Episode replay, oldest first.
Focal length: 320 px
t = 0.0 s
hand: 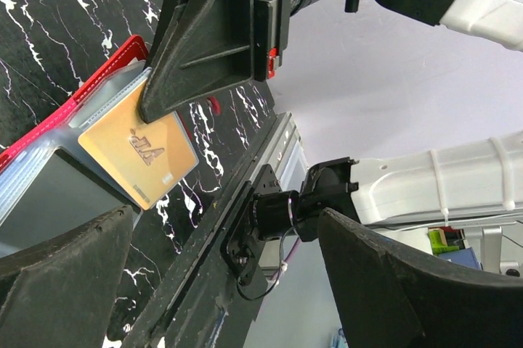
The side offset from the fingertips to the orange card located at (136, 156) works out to 55 millimeters left.
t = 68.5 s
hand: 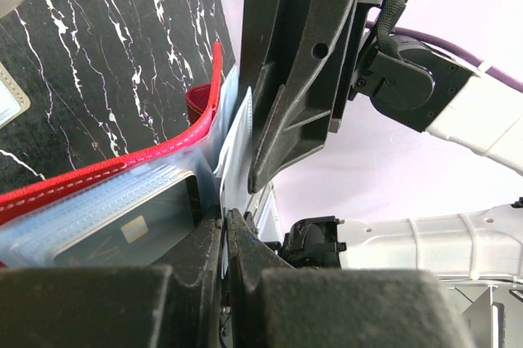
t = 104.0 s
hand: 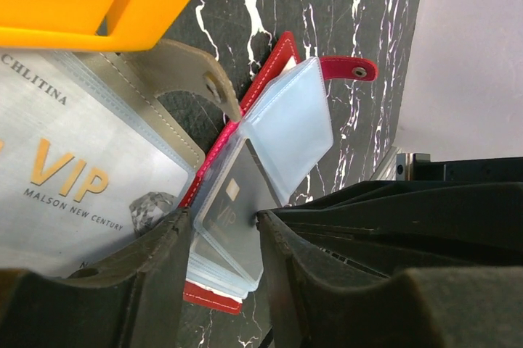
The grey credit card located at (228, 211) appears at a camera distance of 164 millimeters.
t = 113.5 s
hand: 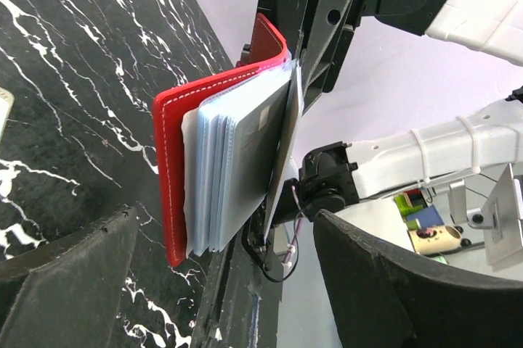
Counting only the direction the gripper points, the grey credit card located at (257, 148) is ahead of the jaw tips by 30 millimeters.
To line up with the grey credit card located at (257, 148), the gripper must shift right.
